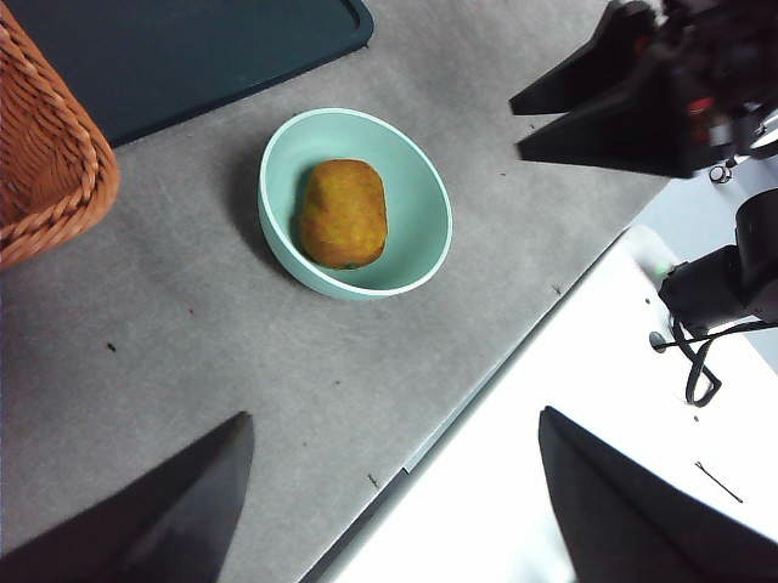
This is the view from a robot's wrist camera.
Which way should the brown wicker basket located at [57, 163] slide to get closer to the centre of the photo, right or left?
1. right 2. left
1
If you cut the picture in two and binned the half without the part of the brown wicker basket located at [57, 163], which half, right or left, did you bin?
1. left 2. right
2
